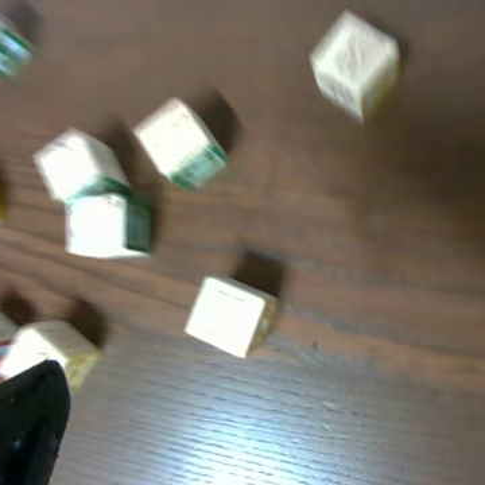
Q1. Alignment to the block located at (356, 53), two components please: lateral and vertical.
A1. right by 3.7 centimeters and up by 6.6 centimeters

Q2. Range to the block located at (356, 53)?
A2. 20.7 centimeters

